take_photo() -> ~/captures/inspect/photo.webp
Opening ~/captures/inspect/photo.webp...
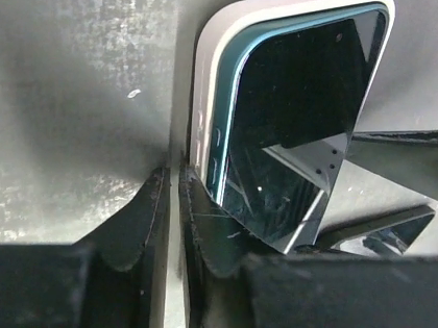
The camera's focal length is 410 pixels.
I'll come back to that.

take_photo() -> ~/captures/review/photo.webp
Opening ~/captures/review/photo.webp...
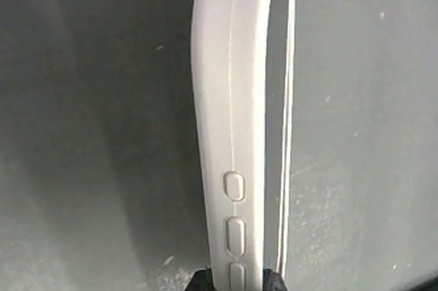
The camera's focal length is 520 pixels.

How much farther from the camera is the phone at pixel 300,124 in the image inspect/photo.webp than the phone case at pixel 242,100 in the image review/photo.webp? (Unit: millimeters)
51

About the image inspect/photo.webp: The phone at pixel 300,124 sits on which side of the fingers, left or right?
right

